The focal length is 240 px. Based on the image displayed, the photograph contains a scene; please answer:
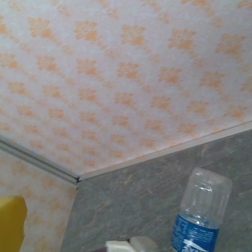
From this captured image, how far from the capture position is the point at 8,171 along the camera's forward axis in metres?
0.884

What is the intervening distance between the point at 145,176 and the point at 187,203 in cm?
39.4

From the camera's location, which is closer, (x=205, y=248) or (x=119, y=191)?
(x=205, y=248)

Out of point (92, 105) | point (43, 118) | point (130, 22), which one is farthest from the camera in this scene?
point (43, 118)

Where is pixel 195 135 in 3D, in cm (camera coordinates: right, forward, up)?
(20.2, 69.5, -2.8)

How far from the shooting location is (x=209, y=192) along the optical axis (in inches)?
13.49

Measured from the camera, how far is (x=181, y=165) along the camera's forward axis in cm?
66.8

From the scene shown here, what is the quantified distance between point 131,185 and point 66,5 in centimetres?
53.2

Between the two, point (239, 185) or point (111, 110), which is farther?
point (111, 110)

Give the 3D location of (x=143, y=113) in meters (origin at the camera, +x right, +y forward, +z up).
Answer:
(0.049, 0.659, 0.033)

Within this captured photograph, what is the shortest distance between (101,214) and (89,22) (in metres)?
0.581

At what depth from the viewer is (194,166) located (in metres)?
0.635

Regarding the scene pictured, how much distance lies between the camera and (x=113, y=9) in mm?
436

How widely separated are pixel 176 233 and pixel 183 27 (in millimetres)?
352

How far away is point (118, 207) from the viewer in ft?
2.487

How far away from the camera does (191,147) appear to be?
0.680m

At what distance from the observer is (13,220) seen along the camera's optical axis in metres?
0.090

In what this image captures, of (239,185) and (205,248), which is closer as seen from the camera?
(205,248)

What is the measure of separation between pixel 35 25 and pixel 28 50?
0.237 feet

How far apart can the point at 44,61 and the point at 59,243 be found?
2.221 feet

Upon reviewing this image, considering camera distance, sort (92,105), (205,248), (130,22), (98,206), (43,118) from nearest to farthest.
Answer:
1. (205,248)
2. (130,22)
3. (92,105)
4. (43,118)
5. (98,206)

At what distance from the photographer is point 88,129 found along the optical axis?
0.762m

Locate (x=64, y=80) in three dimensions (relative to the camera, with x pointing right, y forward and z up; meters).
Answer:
(-0.149, 0.608, 0.111)
